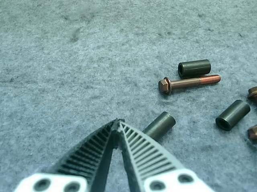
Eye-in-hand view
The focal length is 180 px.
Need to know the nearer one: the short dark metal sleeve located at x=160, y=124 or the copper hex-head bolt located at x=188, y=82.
short dark metal sleeve
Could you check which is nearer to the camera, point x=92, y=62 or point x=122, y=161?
point x=122, y=161
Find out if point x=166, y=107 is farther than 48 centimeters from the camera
nope
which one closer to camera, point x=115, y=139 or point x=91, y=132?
point x=115, y=139
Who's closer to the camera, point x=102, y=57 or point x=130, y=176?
point x=130, y=176
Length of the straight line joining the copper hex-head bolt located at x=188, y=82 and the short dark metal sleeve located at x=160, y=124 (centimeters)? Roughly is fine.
7
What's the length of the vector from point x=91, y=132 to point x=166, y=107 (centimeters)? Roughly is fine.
9
